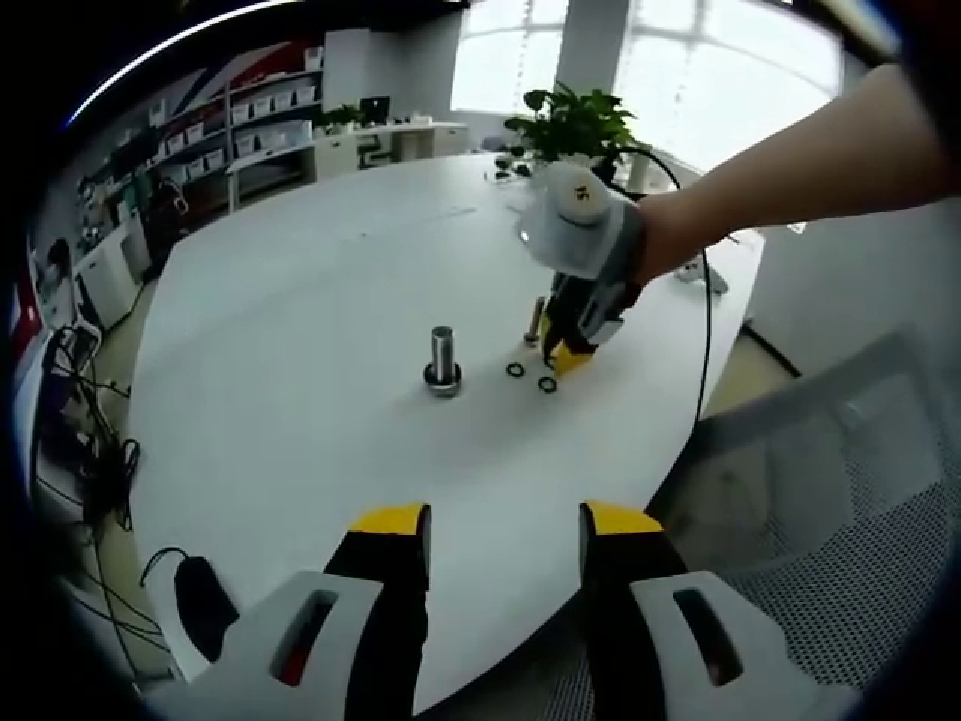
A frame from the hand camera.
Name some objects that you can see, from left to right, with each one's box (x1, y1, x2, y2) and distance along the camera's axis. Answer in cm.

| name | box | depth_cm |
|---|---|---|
| white cabinet | [314, 134, 359, 180] | 209.0 |
| black monitor | [360, 96, 390, 125] | 252.3 |
| large metal bolt | [423, 326, 462, 398] | 27.9 |
| white cabinet | [434, 126, 468, 158] | 268.0 |
| green potted plant | [496, 83, 638, 185] | 72.9 |
| small metal bolt | [523, 296, 547, 347] | 35.1 |

